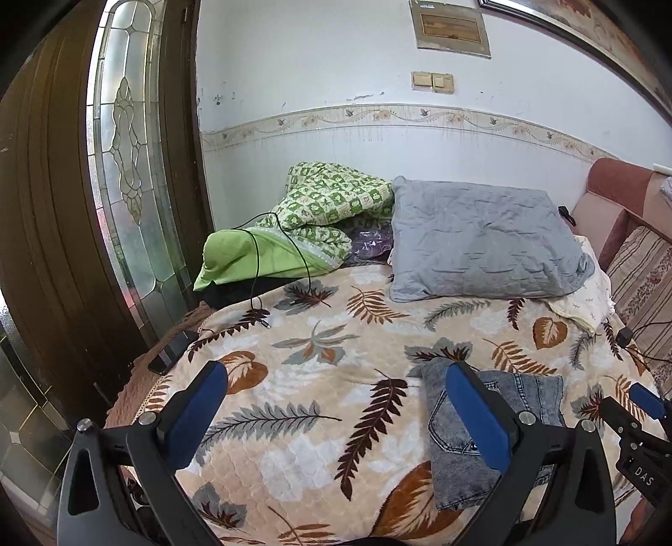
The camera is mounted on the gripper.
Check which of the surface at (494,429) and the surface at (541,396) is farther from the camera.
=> The surface at (541,396)
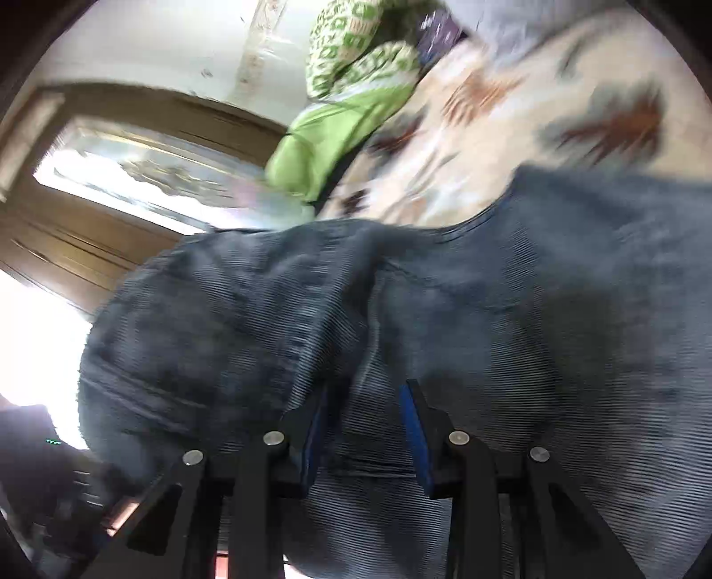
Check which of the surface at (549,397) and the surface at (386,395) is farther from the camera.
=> The surface at (386,395)
